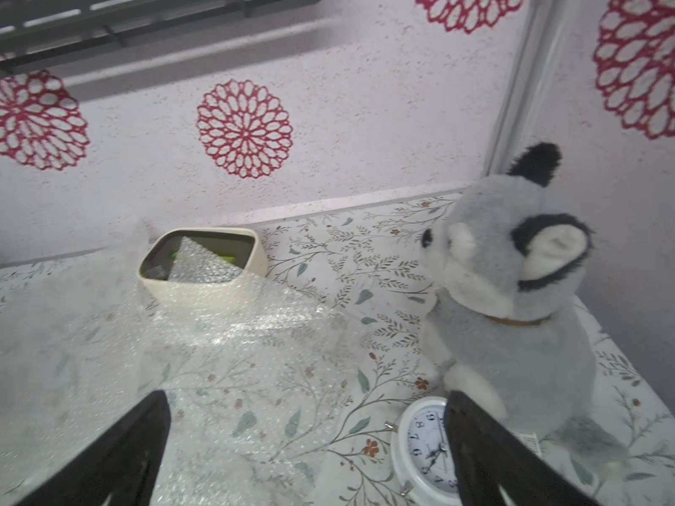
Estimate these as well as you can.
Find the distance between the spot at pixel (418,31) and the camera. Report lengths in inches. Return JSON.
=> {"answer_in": 17.0}
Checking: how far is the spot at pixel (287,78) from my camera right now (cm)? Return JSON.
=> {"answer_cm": 44.6}
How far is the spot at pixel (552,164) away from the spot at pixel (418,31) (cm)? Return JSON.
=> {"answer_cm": 30.9}
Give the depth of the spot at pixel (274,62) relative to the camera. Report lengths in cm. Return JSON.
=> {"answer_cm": 42.9}
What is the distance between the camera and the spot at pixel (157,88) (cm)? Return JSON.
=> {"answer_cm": 42.4}
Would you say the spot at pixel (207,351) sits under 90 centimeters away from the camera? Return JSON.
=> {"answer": true}
